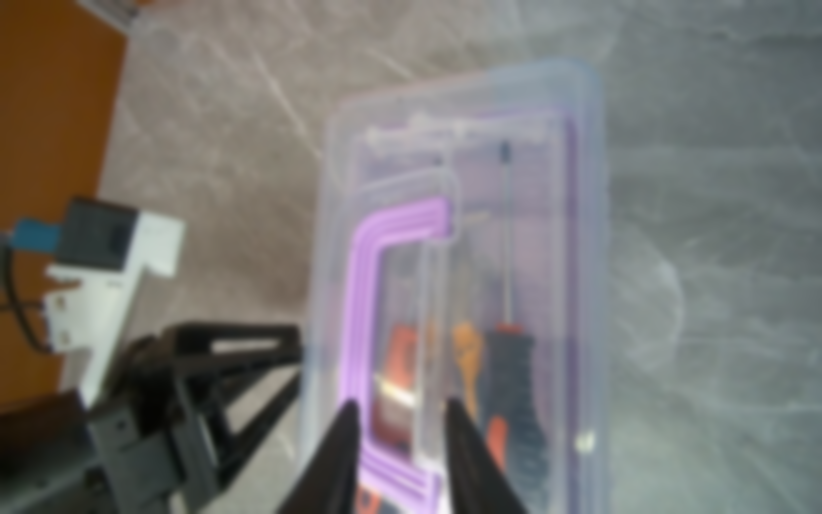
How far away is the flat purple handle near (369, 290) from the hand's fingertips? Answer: 0.062 meters
